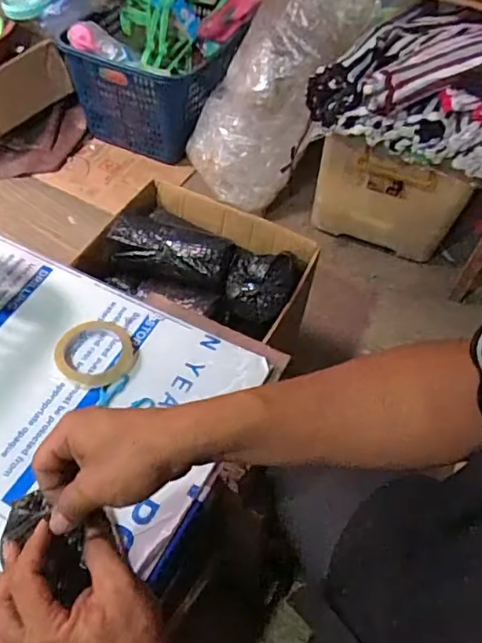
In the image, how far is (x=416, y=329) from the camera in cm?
136.9

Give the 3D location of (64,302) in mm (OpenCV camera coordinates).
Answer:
(-252, -25, 761)

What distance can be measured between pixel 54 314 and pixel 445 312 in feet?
3.241

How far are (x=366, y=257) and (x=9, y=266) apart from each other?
991mm

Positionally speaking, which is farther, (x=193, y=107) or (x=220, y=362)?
(x=193, y=107)

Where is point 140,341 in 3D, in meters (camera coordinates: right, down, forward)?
(-0.137, 0.028, 0.723)

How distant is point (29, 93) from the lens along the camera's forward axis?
1.644 m

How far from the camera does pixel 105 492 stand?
0.323 meters

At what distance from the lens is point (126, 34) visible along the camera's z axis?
1621 mm

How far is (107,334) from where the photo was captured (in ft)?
2.375

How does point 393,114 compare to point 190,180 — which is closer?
point 393,114

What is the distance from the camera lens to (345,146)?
125.6 centimetres

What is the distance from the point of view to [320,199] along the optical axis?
144.2 cm

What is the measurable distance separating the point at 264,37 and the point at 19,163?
776 millimetres

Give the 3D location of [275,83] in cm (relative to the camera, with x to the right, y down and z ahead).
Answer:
(7.2, -55.9, 135.2)

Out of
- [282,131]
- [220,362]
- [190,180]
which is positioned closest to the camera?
[220,362]

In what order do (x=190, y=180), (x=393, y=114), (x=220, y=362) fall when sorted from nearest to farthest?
(x=220, y=362) → (x=393, y=114) → (x=190, y=180)

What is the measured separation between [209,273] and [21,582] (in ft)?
2.082

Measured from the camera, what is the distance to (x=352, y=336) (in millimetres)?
1332

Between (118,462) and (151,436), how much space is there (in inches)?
1.01

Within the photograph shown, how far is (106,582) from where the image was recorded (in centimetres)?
33.4

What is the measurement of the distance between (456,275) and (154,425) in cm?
130.1
